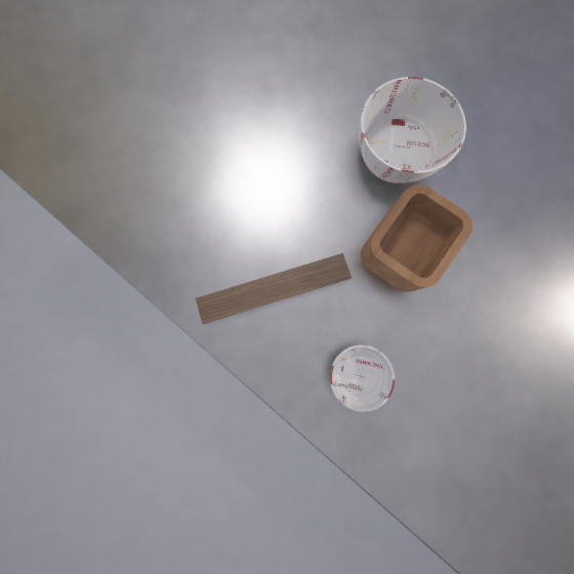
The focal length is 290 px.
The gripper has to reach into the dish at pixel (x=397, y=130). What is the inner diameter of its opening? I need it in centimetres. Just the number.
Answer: 10
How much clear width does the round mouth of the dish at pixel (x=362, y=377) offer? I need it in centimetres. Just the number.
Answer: 6
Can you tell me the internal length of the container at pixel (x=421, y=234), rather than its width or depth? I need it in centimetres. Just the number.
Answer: 7
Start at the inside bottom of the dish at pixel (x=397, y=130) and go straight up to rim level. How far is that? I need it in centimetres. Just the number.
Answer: 4
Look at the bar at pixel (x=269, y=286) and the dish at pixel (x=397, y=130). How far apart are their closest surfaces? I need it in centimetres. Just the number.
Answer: 9
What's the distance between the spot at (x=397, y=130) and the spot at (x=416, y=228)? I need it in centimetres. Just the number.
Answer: 11
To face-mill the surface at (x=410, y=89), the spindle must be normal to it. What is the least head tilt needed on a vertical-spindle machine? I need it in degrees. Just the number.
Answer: 81
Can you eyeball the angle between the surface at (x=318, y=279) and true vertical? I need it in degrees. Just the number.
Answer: 90
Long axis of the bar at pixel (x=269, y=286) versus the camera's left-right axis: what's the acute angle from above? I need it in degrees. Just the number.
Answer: 17
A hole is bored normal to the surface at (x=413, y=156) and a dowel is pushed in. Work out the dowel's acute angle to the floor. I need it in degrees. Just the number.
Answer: 90
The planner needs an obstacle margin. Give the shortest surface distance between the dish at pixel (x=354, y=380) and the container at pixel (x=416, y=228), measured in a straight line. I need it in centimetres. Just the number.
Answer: 7
